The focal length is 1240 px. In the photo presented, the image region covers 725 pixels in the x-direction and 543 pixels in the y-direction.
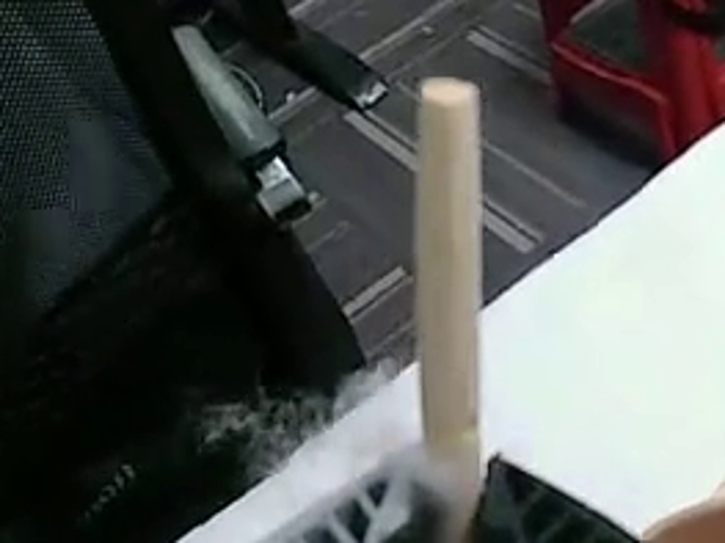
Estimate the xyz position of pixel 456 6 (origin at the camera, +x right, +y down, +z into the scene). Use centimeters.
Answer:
(15.3, -43.3, 202.7)

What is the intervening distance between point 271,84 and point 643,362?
1677 mm

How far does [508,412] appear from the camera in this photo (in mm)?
484

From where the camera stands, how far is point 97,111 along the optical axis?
2.156ft

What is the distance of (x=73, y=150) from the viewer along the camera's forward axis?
0.660 metres

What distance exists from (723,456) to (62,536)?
18.29 inches

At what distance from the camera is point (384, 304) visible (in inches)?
64.36

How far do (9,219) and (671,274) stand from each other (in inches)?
13.57

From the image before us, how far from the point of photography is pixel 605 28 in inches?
70.14

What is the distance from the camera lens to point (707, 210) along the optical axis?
50.6cm

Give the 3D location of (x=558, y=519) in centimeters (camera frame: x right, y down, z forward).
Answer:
(1.9, 2.4, 12.0)

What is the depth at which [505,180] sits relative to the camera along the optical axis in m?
1.715

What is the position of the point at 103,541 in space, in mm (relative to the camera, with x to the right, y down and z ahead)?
(-155, 163, 781)

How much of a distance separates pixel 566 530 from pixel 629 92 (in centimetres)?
154.4

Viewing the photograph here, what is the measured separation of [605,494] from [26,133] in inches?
13.94

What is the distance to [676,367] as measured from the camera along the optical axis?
0.463 m

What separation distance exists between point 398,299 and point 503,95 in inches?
15.64

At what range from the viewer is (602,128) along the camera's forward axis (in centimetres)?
171.0
